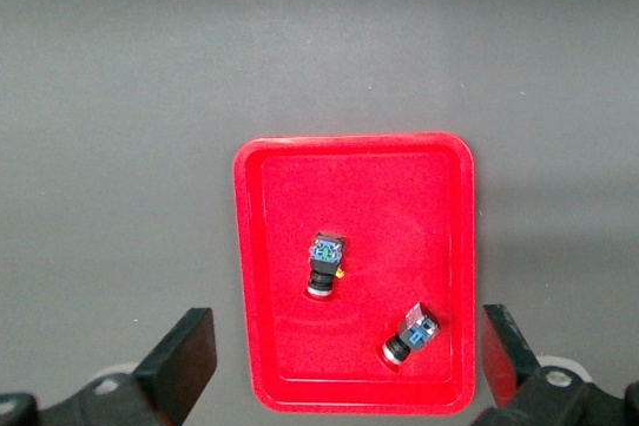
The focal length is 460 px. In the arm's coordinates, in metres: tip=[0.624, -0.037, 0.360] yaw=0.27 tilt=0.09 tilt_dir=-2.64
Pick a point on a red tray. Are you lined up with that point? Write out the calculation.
Red tray: at (392, 192)
Spot straight below the gripper: (397, 182)
Gap right in the image ≈ -0.007 m
Gap up in the image ≈ -0.013 m
Image right, in the arm's axes = (cos(yaw), sin(yaw)) = (cos(0.27), sin(0.27)) = (0.964, 0.267)
Image up, in the arm's axes = (-sin(yaw), cos(yaw)) = (-0.267, 0.964)
Move = gap right · image right + gap up · image up = -0.007 · (0.964, 0.267) + (-0.013) · (-0.267, 0.964) = (-0.003, -0.014) m
New position = tip + move = (0.624, -0.037) + (-0.003, -0.014) = (0.621, -0.051) m
Length of the move = √((-0.003)² + (-0.014)²) = 0.014 m
Lined up (within 0.02 m)? 0.014 < 0.02, so yes
